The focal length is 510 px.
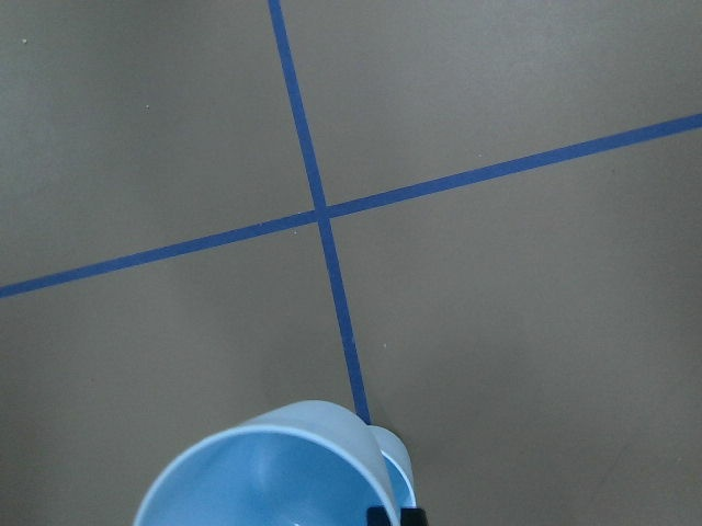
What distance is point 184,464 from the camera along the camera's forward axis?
182mm

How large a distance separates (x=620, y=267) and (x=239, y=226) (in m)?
0.29

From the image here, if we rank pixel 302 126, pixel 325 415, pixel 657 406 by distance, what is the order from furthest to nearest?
pixel 302 126, pixel 657 406, pixel 325 415

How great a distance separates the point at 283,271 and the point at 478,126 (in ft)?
0.62

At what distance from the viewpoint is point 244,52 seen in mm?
426

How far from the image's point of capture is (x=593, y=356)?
0.36 m

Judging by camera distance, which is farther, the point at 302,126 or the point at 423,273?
the point at 302,126

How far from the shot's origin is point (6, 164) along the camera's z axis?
0.46 metres

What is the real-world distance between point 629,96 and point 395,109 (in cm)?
17.0

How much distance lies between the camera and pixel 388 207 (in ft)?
1.29

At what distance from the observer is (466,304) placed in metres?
0.38

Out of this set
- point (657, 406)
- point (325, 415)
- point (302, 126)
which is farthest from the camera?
point (302, 126)

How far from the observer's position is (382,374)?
0.39 m

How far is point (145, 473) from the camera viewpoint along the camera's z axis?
418mm

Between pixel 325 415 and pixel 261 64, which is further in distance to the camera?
pixel 261 64

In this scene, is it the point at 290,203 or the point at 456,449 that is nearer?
the point at 456,449

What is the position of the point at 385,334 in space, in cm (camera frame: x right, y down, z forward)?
(2.6, 5.6, 38.8)

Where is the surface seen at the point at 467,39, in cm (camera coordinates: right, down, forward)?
(9.0, -17.1, 39.0)

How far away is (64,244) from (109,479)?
206mm

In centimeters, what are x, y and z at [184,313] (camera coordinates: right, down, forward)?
(-13.8, 4.4, 42.1)

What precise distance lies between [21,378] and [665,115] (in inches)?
22.16

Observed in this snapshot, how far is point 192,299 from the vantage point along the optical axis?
42.0cm
